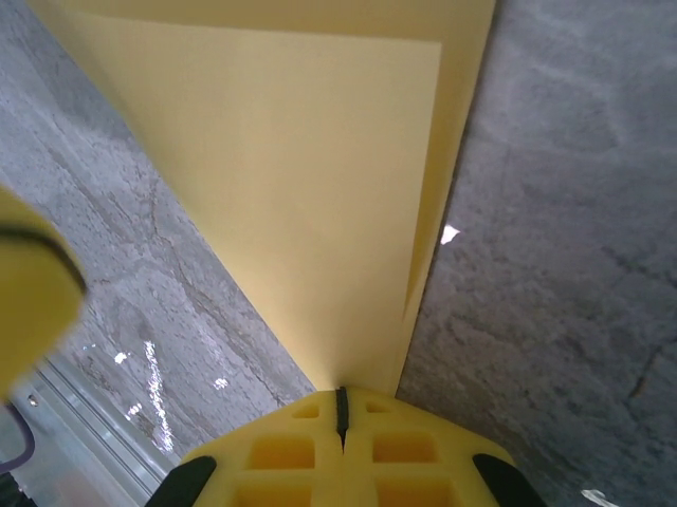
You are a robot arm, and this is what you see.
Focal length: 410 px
The surface at x=310, y=29 appears at a camera distance of 64 mm.
The distance from the camera to the surface at x=298, y=288 comes out to 89 mm.
Seen from the camera, the paper at x=318, y=190 lies at a depth of 75 mm.
From the surface at x=190, y=264 to the paper at x=318, y=190 it is 54 mm.
The surface at x=160, y=262 has a depth from the camera of 122 mm.
The distance between the lens and the surface at x=427, y=158 is 62 mm.
The depth at the surface at x=205, y=365 is 130 mm.
The distance of the surface at x=57, y=430 from the surface at x=160, y=262 is about 285 mm.
